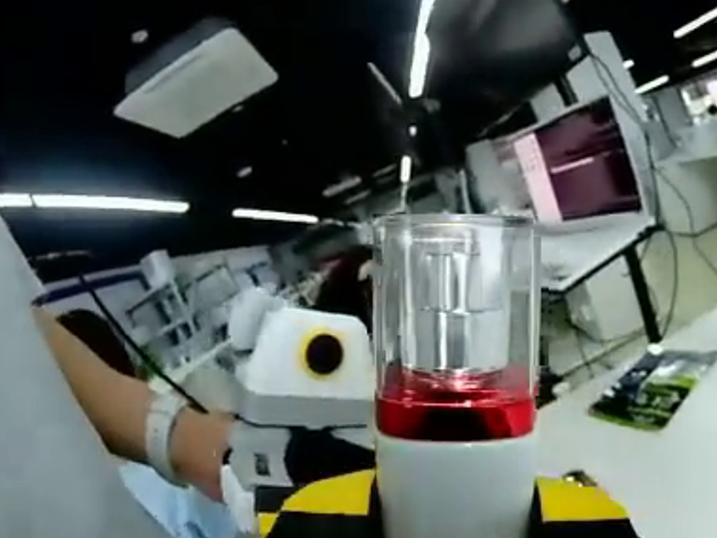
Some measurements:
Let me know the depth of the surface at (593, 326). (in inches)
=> 70
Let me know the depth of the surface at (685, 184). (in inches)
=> 101
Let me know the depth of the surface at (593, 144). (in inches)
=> 24
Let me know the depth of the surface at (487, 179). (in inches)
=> 180
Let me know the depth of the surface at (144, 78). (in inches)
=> 79
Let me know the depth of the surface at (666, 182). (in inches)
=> 107
